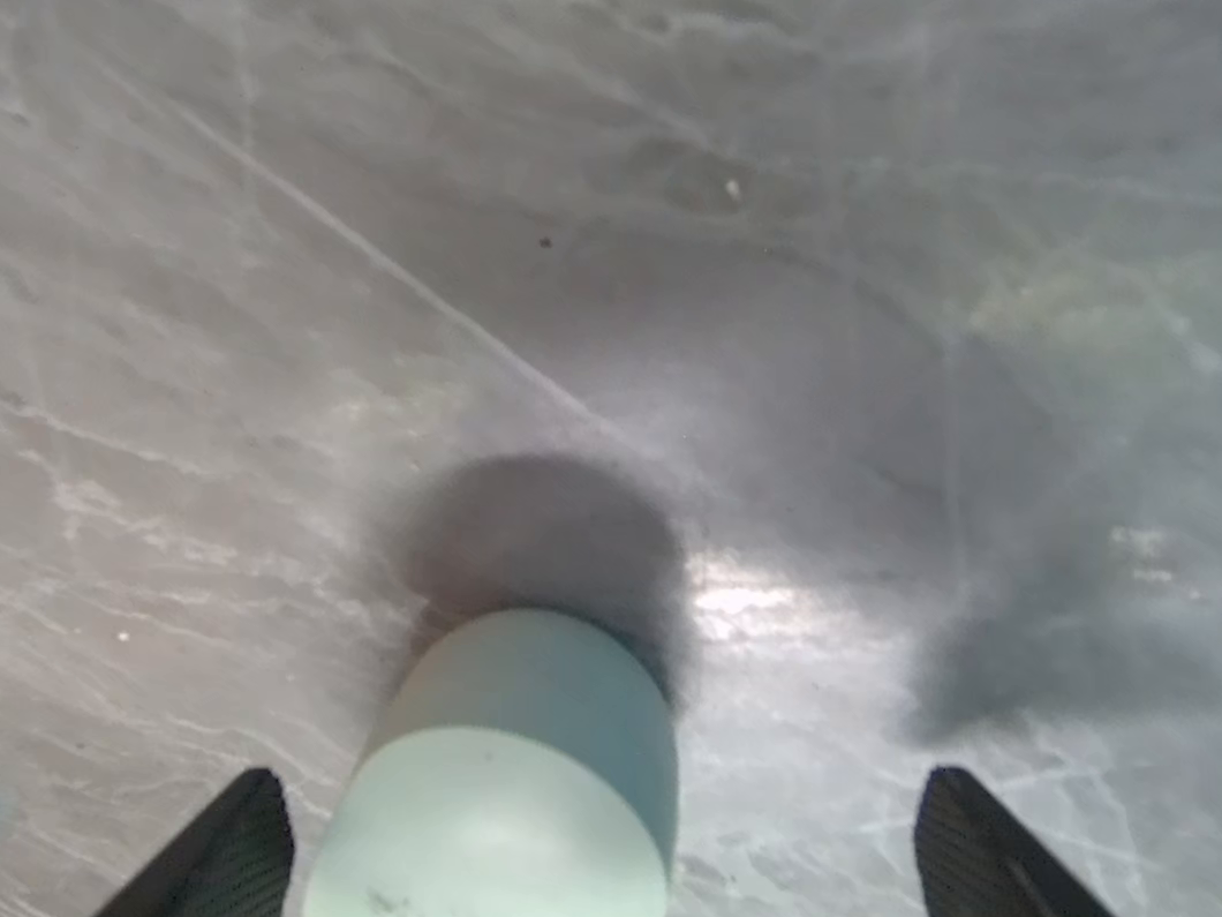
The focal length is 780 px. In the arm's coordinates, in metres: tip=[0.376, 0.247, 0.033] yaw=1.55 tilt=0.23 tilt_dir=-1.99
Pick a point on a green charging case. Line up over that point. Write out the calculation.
Green charging case: at (489, 847)
Going straight down, the gripper lands at: (593, 806)
Gap right in the picture ≈ -0.011 m
Gap up in the picture ≈ 0.000 m
Picture right, in the arm's axes = (cos(yaw), sin(yaw)) = (cos(1.55), sin(1.55)) = (0.021, 1.000)
Picture up, in the arm's axes = (-sin(yaw), cos(yaw)) = (-1.000, 0.021)
Move = gap right * picture right + gap up * picture up = -0.011 * (0.021, 1.000) + 0.000 * (-1.000, 0.021) = (0.000, -0.011) m
New position = tip + move = (0.376, 0.247) + (0.000, -0.011) = (0.376, 0.236) m
Distance to move = sqrt(0.000^2 + (-0.011)^2) = 0.011 m
Lined up to begin with (within 0.02 m)? 0.011 < 0.02, so yes
